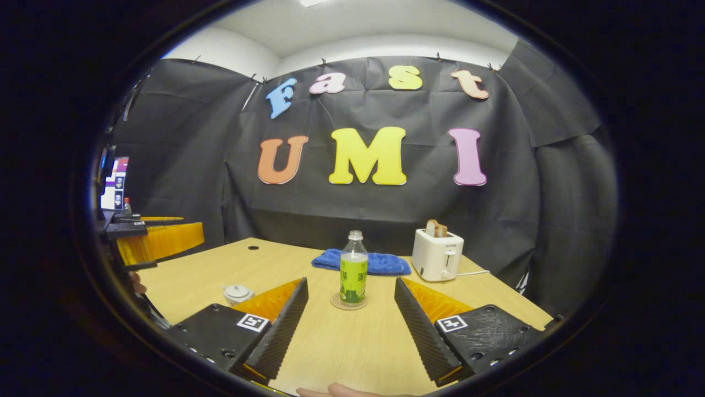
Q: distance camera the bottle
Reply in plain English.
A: From where the picture was taken, the bottle is about 34.7 cm away.
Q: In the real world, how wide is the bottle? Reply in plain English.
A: The estimated width of the bottle is 5.7 cm.
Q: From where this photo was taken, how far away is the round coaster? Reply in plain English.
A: The camera is separated from the round coaster by 36.1 cm.
